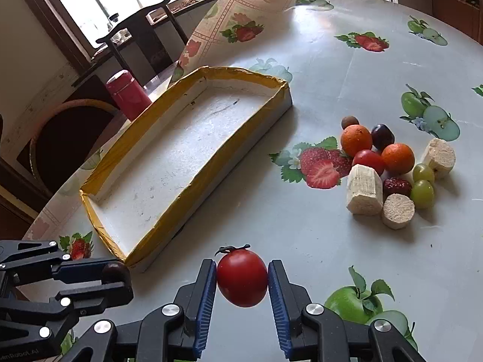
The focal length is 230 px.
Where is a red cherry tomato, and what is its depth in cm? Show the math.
Pixel: (241, 274)
Endpoints: (242, 247), (242, 307)
Apparent size = 307 - 247 = 60 px
Physical size ≈ 3.4 cm
Distance = focal length · physical size / apparent size = 230 · 3.4 / 60 = 13.0 cm
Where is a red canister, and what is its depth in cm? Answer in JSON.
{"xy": [127, 92], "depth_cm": 42.0}
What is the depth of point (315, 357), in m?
0.067
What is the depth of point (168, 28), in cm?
95.7
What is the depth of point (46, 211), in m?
0.293
